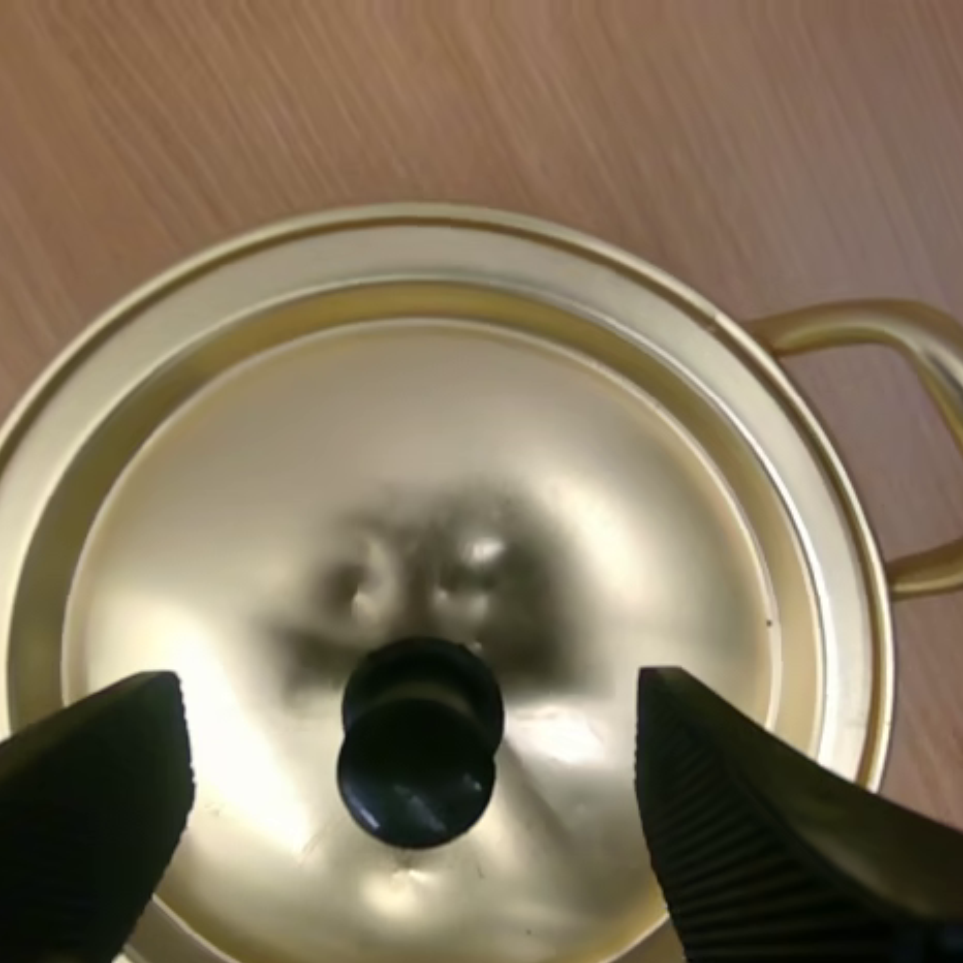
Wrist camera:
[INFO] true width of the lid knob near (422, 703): 2 centimeters
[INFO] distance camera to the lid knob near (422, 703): 12 centimeters
